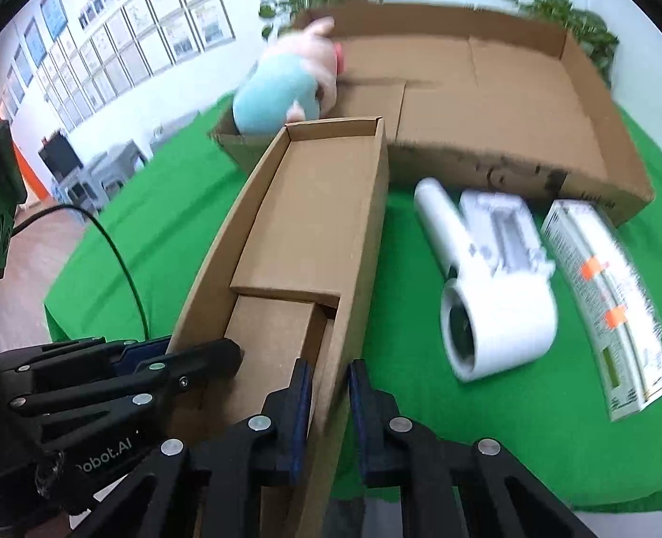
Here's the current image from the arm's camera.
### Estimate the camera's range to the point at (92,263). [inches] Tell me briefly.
From the lens, the point at (92,263) is about 14 inches away.

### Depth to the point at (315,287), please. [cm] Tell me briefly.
In this image, the depth of the point at (315,287) is roughly 16 centimeters.

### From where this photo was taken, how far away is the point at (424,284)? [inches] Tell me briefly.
The point at (424,284) lies at roughly 9 inches from the camera.

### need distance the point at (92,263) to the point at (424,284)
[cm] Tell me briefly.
The point at (424,284) lies at a distance from the point at (92,263) of about 49 centimeters.

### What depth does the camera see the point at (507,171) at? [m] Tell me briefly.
Looking through the camera, the point at (507,171) is about 0.22 meters away.

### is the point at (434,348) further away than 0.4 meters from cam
No

